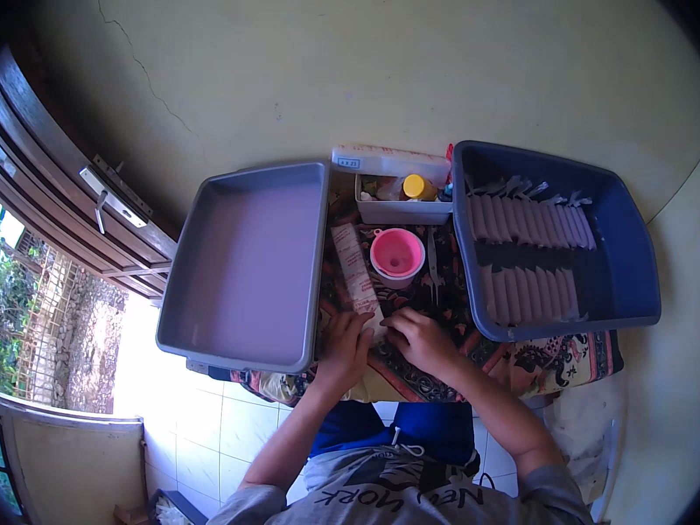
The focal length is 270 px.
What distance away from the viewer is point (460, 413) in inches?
17.80

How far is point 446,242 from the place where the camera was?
519mm

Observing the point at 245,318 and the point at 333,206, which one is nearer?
the point at 245,318

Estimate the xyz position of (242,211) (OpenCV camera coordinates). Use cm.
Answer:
(-21.7, -10.4, 50.6)

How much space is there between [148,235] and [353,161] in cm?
61.0

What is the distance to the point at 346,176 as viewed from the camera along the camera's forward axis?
0.608 meters

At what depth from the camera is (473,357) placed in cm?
42.1

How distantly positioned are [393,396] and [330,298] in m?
0.212

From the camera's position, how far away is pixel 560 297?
414 mm

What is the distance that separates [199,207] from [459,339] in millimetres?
572

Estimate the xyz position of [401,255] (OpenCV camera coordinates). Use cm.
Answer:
(9.1, -1.3, 47.1)

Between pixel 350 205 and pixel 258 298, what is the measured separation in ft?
0.900

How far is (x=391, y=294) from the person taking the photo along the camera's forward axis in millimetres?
493

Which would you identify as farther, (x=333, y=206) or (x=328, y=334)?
(x=333, y=206)

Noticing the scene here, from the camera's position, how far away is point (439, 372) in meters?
0.351

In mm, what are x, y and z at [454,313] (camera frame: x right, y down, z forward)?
(193, 92, 463)

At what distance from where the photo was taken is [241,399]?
102.4cm

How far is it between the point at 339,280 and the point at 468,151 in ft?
1.155

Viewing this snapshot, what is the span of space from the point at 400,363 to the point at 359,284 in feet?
0.523

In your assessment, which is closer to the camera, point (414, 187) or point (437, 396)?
point (437, 396)

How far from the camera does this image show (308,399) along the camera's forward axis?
0.369 meters
